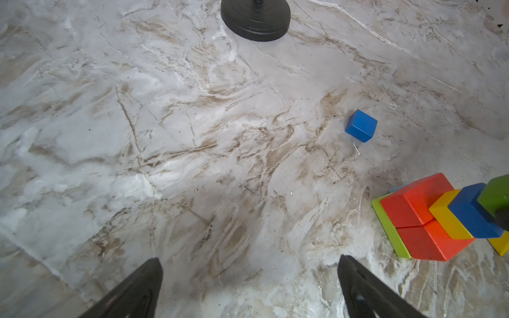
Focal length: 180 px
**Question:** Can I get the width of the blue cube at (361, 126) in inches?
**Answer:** 1.3 inches.

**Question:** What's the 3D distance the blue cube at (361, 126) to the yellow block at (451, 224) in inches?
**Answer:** 4.9 inches.

